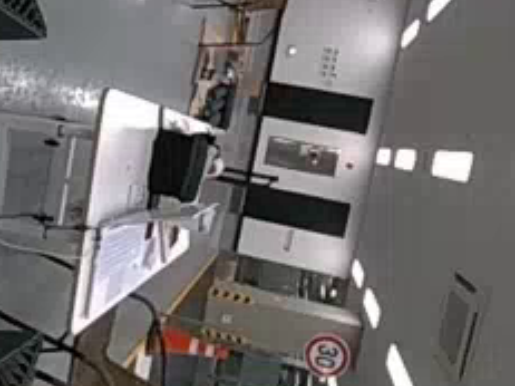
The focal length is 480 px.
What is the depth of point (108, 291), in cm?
129.4
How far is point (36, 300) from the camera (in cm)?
240.2
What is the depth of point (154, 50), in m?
3.423
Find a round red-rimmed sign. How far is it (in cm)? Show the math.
Pixel: (328, 349)
Opposite edges: (306, 354), (348, 354)
Apparent size = 348 − 306 = 42 px
Physical size ≈ 42.0 cm
Depth = focal length × physical size / apparent size = 480 × 42.0 / 42 = 480.0 cm
